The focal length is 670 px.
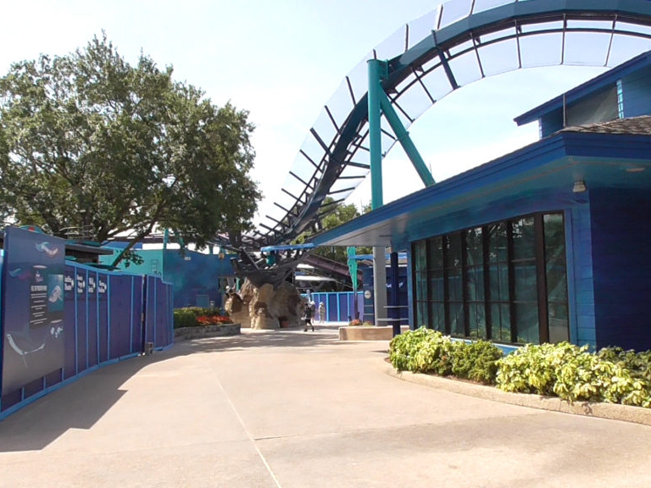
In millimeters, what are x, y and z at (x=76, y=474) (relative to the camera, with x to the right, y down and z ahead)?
(-2351, 2183, 6283)

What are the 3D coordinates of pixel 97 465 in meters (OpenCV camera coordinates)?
(-2.28, 2.21, 6.63)

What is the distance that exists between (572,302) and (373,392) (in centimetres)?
335

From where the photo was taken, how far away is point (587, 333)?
9.58 meters

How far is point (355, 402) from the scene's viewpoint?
988 cm

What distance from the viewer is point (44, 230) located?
26.9 metres

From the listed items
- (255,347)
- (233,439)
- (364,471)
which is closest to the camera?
(364,471)

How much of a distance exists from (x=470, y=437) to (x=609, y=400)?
205cm

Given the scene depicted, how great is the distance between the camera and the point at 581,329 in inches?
381

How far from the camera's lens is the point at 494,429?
7540mm

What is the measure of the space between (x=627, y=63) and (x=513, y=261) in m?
4.17

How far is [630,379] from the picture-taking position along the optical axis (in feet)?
26.3

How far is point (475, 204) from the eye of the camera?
38.9ft

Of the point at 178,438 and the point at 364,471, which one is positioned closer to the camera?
the point at 364,471

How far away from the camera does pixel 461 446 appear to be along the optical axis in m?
6.87

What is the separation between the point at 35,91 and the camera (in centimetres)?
2637

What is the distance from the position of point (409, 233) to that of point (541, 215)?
19.3ft

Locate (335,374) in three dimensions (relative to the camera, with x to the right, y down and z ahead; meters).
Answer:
(0.19, 2.61, 13.34)

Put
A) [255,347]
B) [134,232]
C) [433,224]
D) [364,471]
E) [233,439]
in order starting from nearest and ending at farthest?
[364,471], [233,439], [433,224], [255,347], [134,232]

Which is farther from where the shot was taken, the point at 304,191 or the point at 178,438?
the point at 304,191

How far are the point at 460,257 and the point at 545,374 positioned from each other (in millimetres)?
4574

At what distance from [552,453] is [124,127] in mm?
21882

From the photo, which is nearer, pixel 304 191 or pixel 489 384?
pixel 489 384
